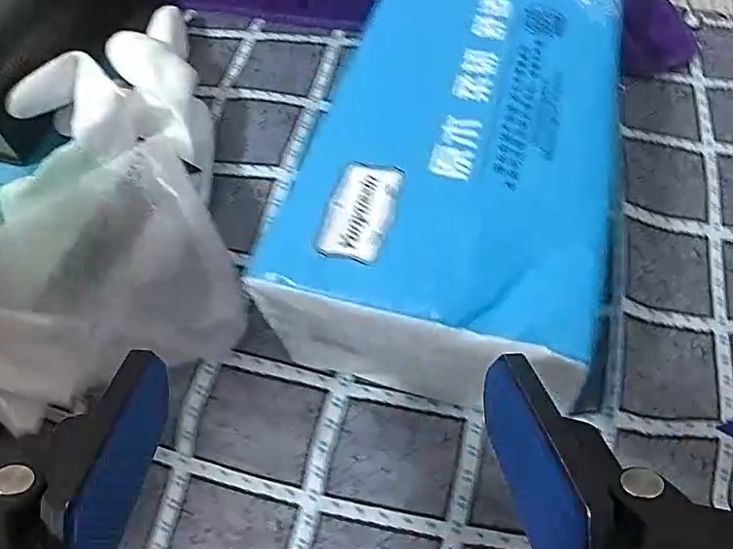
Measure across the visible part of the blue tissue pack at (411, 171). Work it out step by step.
Real size ≈ 8.9 cm
Opposite edges: (296, 160), (619, 192)
Size in pixels = √((619 - 296)² + (192 - 160)²) = 325 px
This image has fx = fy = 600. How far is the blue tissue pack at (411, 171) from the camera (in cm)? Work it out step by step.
Depth = focal length × real size / size in pixels = 600 × 8.9 / 325 = 16.4 cm
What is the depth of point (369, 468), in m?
0.16
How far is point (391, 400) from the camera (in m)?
0.18
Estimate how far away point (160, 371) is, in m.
0.11
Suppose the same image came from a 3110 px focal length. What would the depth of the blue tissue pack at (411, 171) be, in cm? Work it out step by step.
Depth = focal length × real size / size in pixels = 3110 × 8.9 / 325 = 85.2 cm
